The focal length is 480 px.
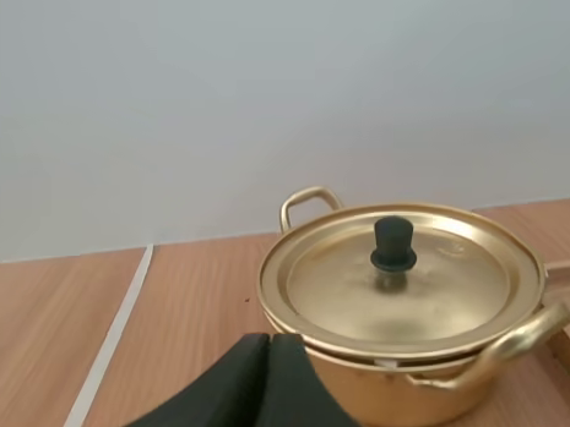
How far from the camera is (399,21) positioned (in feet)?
1.35

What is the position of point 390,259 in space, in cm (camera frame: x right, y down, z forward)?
(6.2, 2.8, 27.7)

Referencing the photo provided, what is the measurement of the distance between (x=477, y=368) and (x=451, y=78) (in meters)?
0.31

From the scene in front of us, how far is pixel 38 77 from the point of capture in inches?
17.12

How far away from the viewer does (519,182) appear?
0.48 meters

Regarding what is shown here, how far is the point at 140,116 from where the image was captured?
1.480ft

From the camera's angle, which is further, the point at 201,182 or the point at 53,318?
the point at 201,182

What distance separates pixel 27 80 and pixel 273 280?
30.4cm

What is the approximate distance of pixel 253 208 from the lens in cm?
49.4

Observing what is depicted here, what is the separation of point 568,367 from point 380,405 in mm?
134

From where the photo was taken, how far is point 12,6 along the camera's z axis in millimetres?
409

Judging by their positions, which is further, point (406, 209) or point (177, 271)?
point (177, 271)

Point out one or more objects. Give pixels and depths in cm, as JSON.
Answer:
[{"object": "lid", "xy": [450, 286], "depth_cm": 26.0}, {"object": "black knob", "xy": [391, 245], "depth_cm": 27.3}]

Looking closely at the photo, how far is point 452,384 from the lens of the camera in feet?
0.71

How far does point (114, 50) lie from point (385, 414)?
363 mm

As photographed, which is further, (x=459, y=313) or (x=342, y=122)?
(x=342, y=122)

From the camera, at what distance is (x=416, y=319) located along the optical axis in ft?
0.79

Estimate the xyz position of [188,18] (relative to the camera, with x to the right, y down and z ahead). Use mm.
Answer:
(-80, -163, 413)
